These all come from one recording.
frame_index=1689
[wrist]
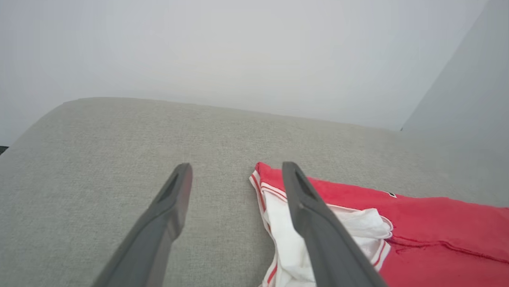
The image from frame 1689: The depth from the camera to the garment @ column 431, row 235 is 29.8 centimeters.
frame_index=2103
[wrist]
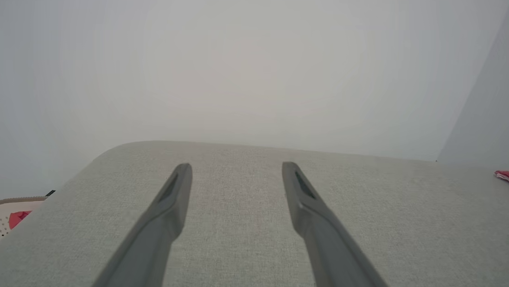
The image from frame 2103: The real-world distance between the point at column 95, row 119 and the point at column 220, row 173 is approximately 54.2 centimeters.
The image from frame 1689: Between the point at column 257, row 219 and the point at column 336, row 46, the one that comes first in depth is the point at column 257, row 219.
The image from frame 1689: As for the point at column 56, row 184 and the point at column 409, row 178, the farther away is the point at column 409, row 178.
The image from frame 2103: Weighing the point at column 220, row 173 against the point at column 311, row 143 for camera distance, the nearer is the point at column 220, row 173.
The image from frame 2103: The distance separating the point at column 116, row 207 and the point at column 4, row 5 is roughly 67.0 centimeters.
